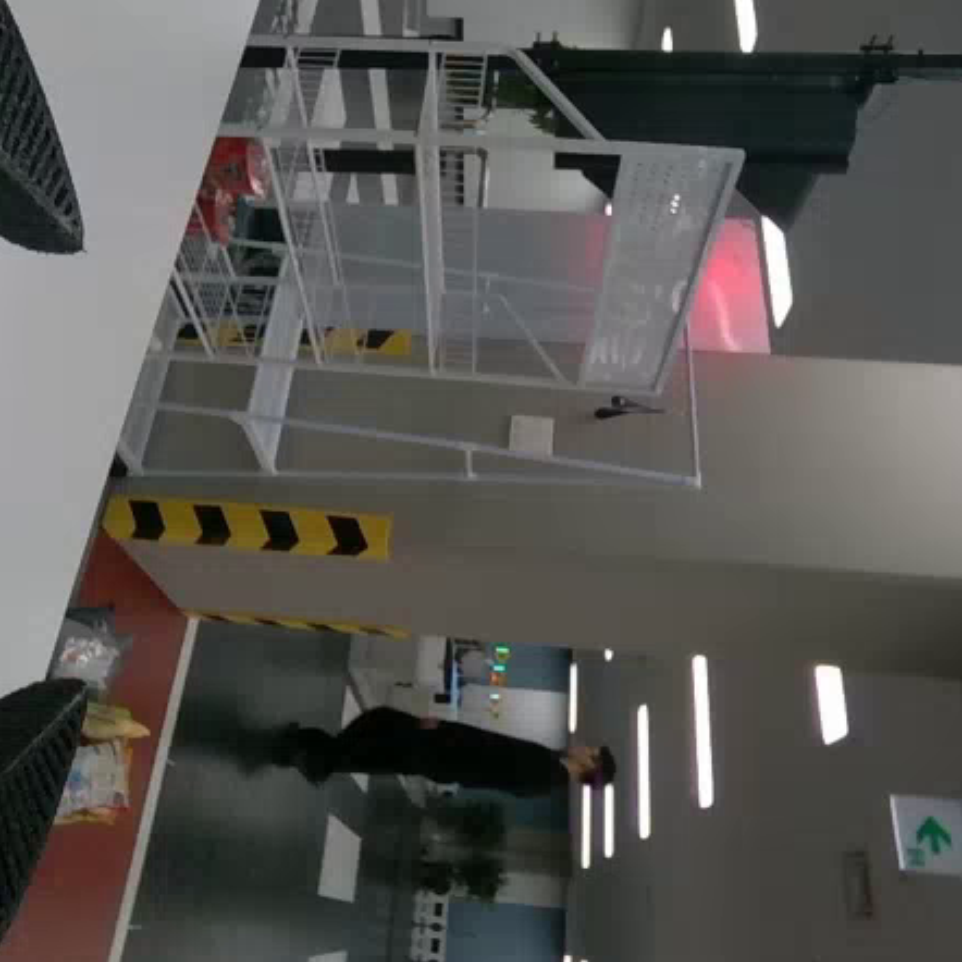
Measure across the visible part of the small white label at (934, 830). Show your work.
True span ≈ 22.7 cm
Endpoints: (934, 797), (934, 873)
Span in pixels = 873 - 797 = 76 px
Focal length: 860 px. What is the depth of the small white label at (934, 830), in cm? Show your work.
Distance = focal length × true span / span in pixels = 860 × 22.7 / 76 = 256.9 cm
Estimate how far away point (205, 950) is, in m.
3.527
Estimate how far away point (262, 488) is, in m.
2.373
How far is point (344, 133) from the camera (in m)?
1.437
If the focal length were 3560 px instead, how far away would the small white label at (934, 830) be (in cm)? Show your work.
Distance = focal length × true span / span in pixels = 3560 × 22.7 / 76 = 1063.3 cm
